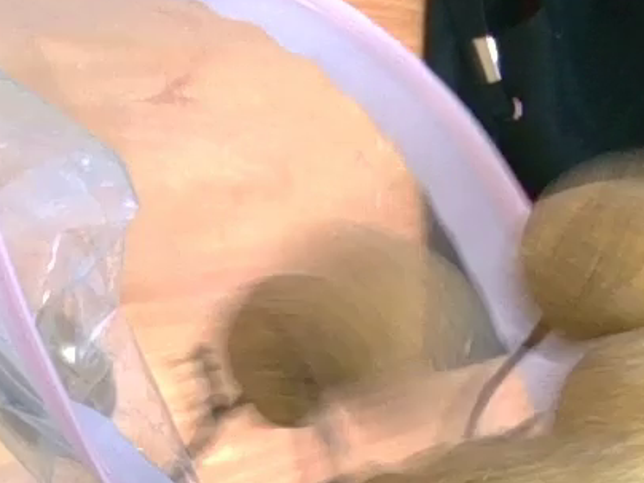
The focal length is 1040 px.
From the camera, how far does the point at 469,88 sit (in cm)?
52.1

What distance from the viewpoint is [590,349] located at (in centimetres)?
12.9

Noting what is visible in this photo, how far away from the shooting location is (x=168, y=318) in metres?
0.415

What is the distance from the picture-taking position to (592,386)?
123 mm
